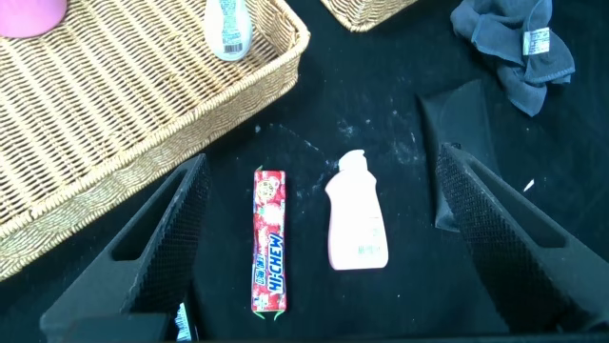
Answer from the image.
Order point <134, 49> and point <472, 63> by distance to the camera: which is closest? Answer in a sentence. That's point <134, 49>.
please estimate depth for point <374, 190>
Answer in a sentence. It's about 30.1cm away.
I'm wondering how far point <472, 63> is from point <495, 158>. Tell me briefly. Straight line: 15.2cm.
